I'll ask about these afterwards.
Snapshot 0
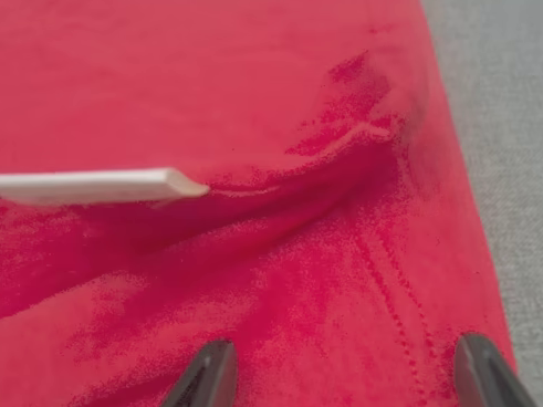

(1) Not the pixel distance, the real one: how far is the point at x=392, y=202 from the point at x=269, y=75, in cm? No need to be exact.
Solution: Estimated: 6 cm.
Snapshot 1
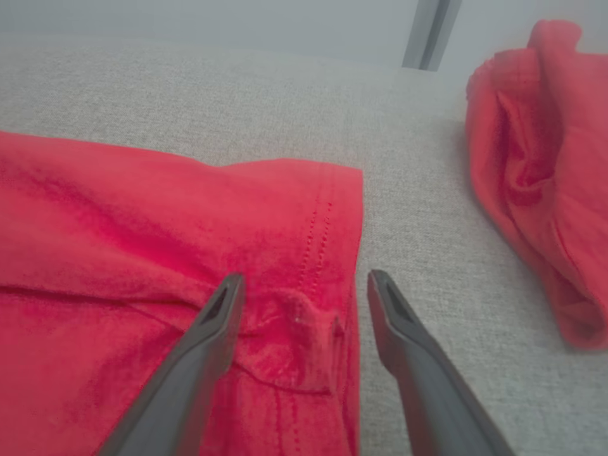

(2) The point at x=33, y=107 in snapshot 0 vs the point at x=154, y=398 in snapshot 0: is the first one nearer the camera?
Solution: no
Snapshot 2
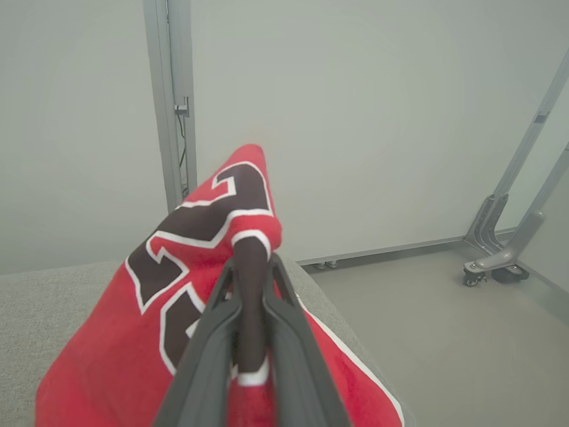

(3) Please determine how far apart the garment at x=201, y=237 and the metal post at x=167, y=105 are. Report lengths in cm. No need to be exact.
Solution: It comes to 49 cm.
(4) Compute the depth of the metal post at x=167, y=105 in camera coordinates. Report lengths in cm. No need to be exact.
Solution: 51 cm, roughly.
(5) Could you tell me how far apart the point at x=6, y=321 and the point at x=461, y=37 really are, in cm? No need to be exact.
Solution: 89 cm or so.
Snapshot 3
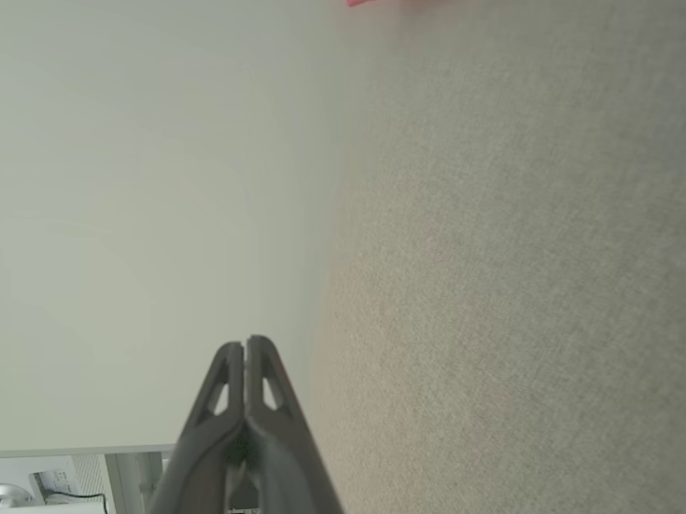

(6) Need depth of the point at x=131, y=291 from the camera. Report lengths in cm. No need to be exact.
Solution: Approximately 75 cm.
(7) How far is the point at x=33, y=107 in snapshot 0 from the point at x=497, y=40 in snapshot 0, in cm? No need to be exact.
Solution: 14 cm
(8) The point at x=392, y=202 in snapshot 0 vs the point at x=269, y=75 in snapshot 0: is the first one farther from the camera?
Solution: no
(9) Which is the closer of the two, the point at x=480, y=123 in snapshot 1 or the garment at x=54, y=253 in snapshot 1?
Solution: The garment at x=54, y=253 in snapshot 1 is nearer the lens.
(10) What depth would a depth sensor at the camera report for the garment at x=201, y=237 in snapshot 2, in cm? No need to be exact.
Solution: About 10 cm from the camera.
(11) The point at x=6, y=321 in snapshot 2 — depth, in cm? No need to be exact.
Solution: Close to 23 cm.
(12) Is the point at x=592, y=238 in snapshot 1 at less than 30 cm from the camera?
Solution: yes
